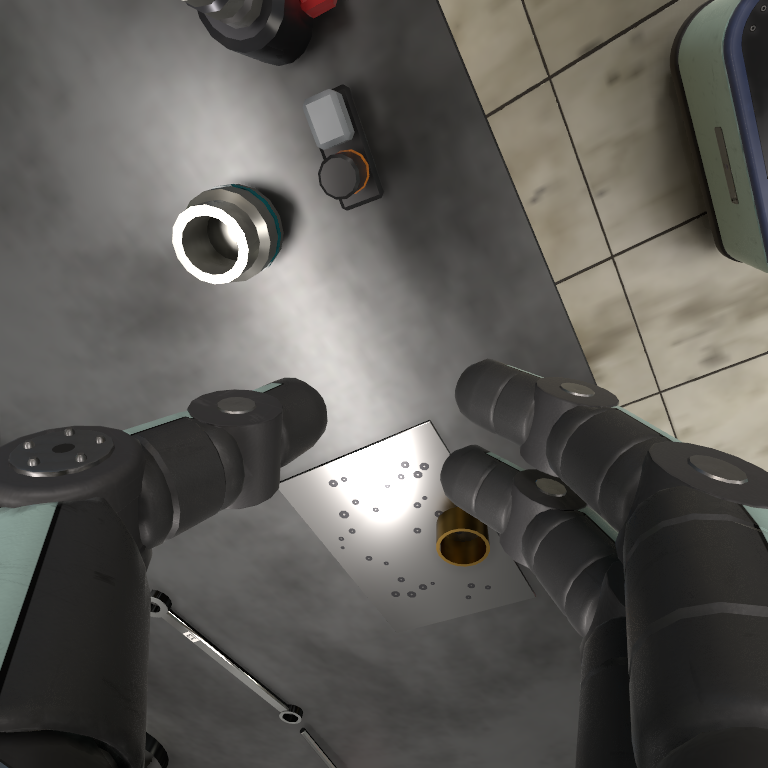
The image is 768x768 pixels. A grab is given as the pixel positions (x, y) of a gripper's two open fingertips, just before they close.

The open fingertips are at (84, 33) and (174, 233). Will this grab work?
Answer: No

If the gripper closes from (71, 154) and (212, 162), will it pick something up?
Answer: No

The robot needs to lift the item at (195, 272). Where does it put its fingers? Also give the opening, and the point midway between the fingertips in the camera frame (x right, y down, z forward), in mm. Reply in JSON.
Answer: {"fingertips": [[200, 163], [274, 291]], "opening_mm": 62, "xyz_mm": [-66, -70, 214]}

